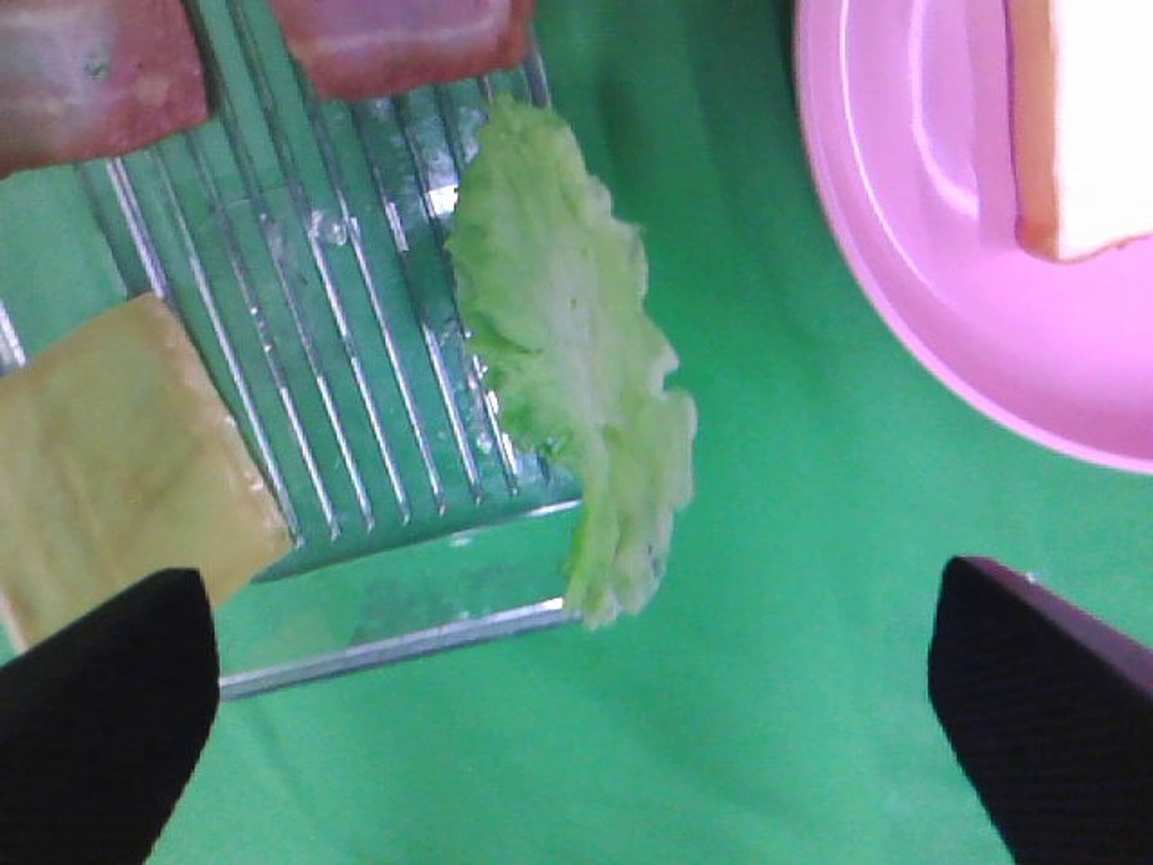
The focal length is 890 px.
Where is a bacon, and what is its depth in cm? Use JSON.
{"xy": [363, 49], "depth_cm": 21.8}
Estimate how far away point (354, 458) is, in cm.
25.8
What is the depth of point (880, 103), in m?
0.222
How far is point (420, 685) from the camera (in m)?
0.281
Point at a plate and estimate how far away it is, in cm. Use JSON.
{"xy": [1042, 343], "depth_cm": 23.0}
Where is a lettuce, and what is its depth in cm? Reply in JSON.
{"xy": [606, 427], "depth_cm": 16.7}
